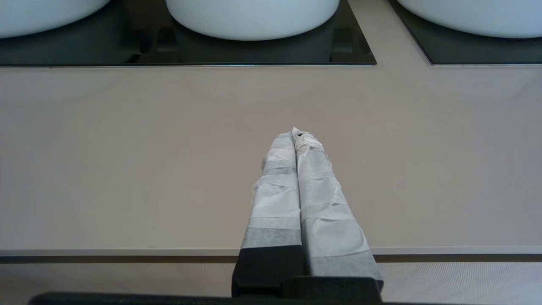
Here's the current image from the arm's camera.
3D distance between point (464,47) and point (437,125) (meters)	0.193
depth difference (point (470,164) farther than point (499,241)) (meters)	0.050
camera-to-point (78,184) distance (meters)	0.265
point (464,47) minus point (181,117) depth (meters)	0.094
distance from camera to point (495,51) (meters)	0.411
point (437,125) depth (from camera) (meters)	0.319
